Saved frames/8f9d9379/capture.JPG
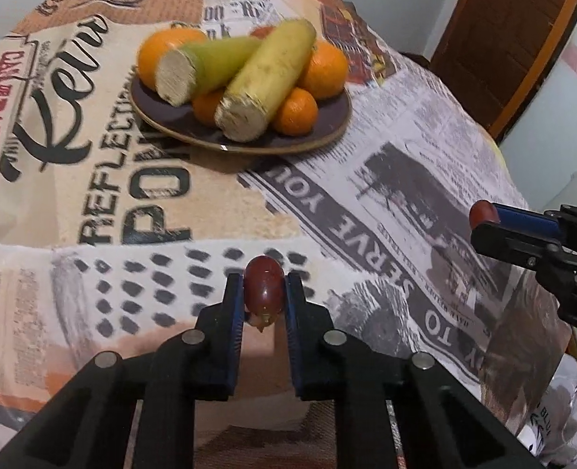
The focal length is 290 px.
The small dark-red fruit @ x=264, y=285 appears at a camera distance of 5 inches.
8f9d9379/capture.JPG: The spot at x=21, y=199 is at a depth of 5 inches.
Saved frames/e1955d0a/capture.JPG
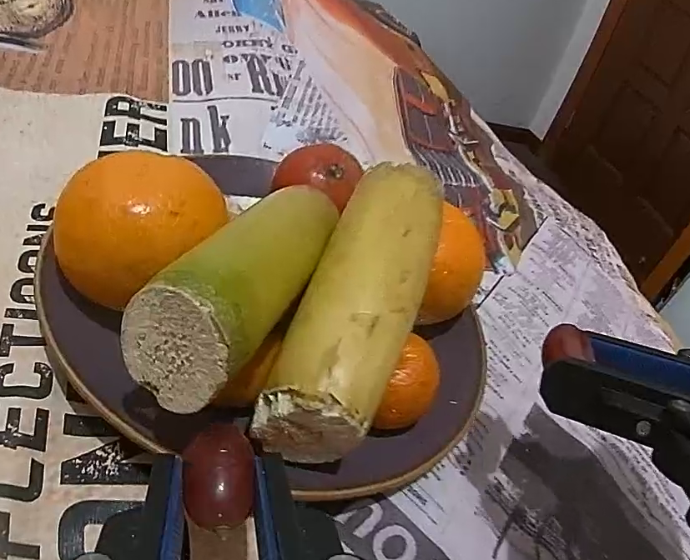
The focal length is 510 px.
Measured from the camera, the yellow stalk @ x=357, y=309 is 6 inches away.
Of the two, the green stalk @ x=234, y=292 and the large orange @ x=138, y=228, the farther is the large orange.
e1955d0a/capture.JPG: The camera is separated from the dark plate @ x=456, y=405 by 8 inches.
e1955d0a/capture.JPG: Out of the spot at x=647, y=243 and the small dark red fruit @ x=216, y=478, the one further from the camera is the spot at x=647, y=243.
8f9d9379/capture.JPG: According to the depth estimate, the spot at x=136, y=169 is 7 inches from the camera.
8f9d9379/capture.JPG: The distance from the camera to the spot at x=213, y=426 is 4 inches.
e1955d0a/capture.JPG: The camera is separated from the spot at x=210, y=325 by 4 inches.
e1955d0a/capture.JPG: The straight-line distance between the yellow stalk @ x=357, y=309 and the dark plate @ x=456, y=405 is 3 inches.
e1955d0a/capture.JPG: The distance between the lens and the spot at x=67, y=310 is 6 inches.
